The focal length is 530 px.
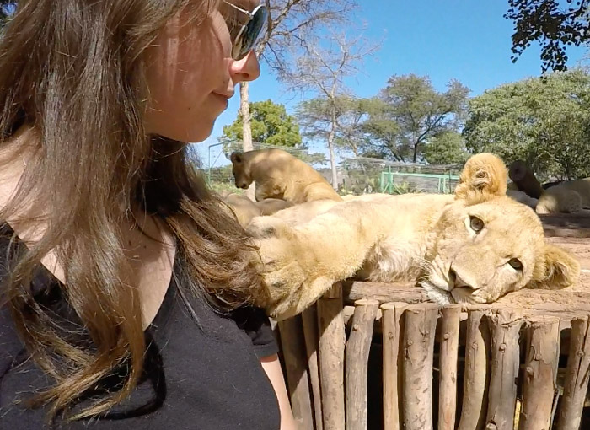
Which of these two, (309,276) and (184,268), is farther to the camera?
(309,276)

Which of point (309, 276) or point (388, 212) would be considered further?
point (388, 212)

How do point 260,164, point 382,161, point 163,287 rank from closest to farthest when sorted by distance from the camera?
point 163,287 → point 260,164 → point 382,161

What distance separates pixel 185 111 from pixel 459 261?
139 cm

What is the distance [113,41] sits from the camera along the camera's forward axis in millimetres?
882

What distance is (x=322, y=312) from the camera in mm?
2244

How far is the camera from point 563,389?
215 cm

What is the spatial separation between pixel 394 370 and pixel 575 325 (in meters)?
0.73

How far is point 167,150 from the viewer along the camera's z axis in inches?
53.6

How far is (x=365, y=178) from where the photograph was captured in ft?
69.5

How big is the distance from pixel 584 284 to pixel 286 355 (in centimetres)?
141

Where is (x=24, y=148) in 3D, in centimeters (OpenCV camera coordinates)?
(-48, -12, 94)

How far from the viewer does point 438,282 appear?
2.18 m

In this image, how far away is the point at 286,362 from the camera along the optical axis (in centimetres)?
238

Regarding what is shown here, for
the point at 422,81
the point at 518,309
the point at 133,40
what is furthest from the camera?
the point at 422,81

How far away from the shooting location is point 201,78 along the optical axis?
99 centimetres

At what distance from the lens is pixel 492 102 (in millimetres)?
29406

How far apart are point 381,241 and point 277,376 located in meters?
1.07

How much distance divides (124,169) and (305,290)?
87cm

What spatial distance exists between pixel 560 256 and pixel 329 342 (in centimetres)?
105

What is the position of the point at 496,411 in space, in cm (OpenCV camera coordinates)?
(79, 77, 210)

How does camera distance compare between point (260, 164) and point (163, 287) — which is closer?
point (163, 287)

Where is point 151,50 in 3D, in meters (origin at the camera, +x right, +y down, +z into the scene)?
(-0.25, -0.29, 0.94)
